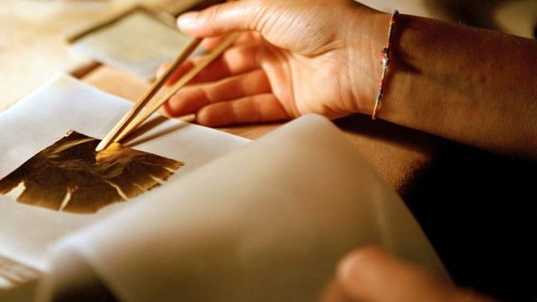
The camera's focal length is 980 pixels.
I'd like the distance from the camera to the red beaded bracelet at pixel (385,66). Give it in mm.
482 mm

